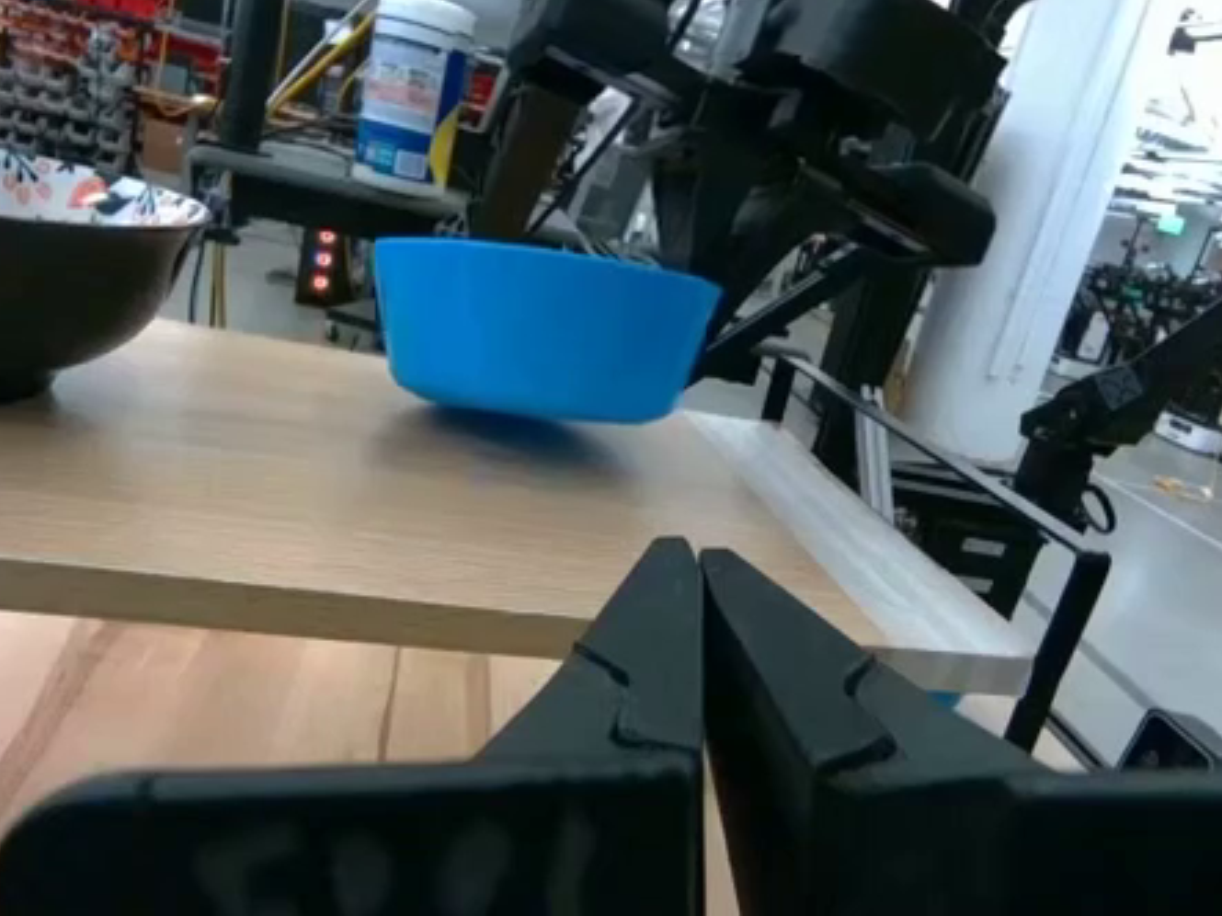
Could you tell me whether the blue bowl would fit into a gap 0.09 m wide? Yes
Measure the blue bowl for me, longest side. About 0.105 m
